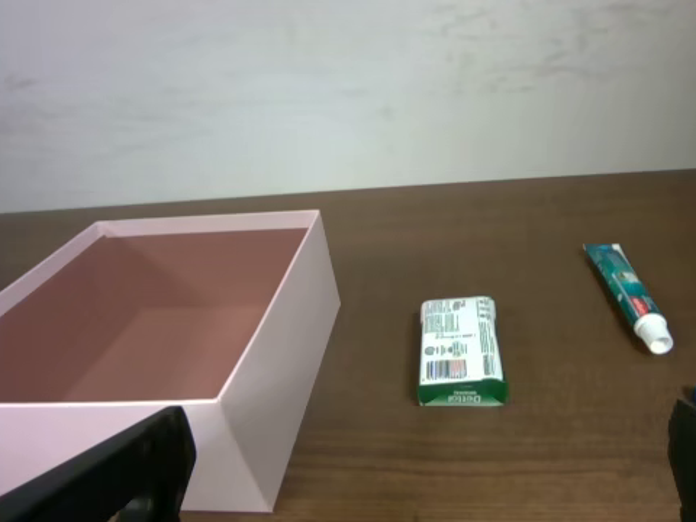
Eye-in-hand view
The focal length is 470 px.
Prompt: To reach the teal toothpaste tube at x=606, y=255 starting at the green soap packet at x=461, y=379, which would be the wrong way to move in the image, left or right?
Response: left

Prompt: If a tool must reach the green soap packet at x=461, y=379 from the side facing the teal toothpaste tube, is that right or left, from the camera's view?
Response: right

